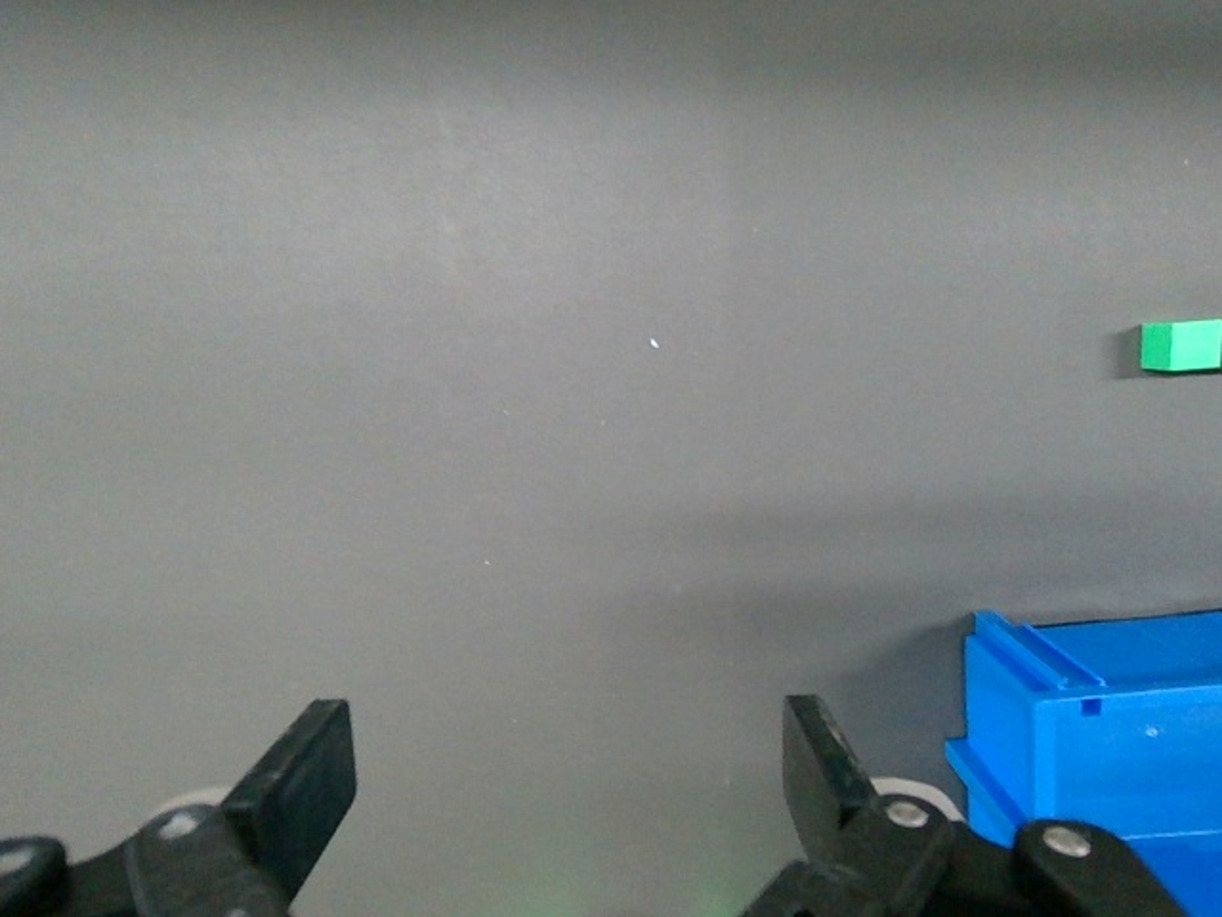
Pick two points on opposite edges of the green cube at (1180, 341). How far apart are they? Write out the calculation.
Real size ≈ 3.7 cm
Opposite edges: (1180, 321), (1180, 371)
Size in pixels = 371 - 321 = 50 px
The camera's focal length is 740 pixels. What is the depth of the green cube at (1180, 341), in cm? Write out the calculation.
Distance from the camera = focal length × real size / size in pixels = 740 × 3.7 / 50 = 54.8 cm
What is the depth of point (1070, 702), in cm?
47.1
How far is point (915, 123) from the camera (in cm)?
54.5
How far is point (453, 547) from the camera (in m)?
0.606
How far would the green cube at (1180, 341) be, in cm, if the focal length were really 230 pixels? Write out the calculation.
Distance from the camera = focal length × real size / size in pixels = 230 × 3.7 / 50 = 17.0 cm
